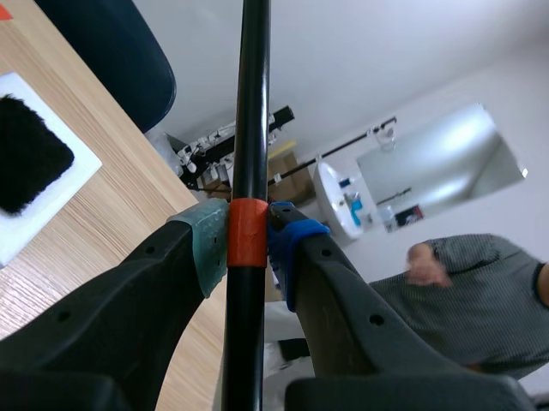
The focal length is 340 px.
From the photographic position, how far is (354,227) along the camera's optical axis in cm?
233.4

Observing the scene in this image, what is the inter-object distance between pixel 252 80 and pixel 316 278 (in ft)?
0.26

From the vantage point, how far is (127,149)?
1.715 ft

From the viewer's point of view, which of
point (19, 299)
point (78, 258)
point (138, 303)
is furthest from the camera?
point (78, 258)

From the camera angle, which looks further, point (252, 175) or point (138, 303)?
point (252, 175)

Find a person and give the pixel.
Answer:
(476,291)

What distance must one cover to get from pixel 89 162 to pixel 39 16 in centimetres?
29.3

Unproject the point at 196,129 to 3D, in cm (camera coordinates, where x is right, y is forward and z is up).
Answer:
(-46.6, 186.3, 41.2)

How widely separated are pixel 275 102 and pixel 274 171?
2.169 ft

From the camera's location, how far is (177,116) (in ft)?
5.66

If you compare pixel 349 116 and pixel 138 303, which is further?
pixel 349 116

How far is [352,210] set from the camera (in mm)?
2422

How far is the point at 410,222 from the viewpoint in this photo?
2.30 m

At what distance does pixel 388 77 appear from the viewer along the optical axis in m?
2.02

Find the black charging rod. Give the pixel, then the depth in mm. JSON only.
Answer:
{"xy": [252, 110], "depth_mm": 119}

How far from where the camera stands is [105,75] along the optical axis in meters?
0.55

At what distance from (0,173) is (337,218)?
2.03 metres

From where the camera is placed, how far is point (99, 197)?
43.6 cm

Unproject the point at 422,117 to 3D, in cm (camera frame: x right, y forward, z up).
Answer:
(98.8, 231.4, 59.8)
